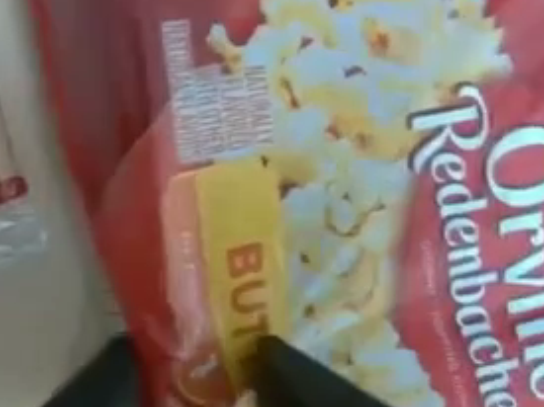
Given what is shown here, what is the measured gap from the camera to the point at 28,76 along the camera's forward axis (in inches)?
3.67

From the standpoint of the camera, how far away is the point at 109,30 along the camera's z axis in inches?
3.31

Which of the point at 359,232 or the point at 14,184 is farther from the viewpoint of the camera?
the point at 359,232

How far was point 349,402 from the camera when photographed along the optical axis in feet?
0.266

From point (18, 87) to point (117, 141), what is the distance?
0.020m

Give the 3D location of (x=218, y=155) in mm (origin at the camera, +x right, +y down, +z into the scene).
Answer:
(-8, -7, 91)

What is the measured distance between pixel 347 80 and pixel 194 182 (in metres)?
0.028

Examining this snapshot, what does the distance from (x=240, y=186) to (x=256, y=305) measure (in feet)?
0.060

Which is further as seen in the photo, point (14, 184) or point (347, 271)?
point (347, 271)

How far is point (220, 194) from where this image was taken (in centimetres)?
9.2

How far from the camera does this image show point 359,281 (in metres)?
0.105

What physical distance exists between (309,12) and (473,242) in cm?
4.8

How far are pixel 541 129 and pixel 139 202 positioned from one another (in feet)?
0.234

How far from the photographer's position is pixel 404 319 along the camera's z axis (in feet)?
0.363

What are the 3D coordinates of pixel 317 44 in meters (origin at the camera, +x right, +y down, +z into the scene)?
(0.006, -0.023, 0.097)

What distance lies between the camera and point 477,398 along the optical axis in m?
0.119

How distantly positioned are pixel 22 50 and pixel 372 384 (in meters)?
0.078

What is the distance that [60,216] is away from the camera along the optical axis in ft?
0.319

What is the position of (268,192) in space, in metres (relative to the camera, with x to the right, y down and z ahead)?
(-0.001, -0.001, 0.096)

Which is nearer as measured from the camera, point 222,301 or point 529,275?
point 222,301

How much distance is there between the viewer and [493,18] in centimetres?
11.2
